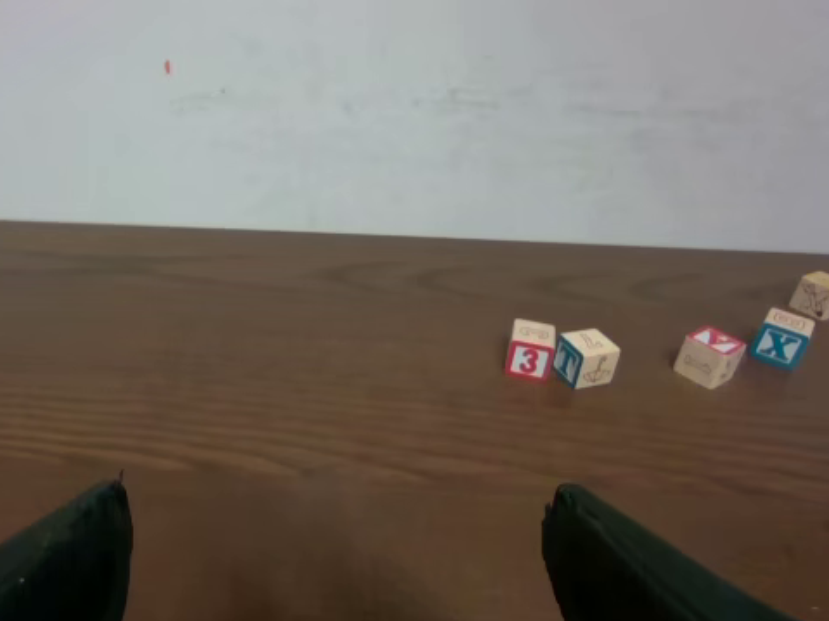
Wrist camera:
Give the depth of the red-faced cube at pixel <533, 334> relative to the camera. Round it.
0.40 metres

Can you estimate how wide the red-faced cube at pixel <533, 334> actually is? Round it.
0.03 metres

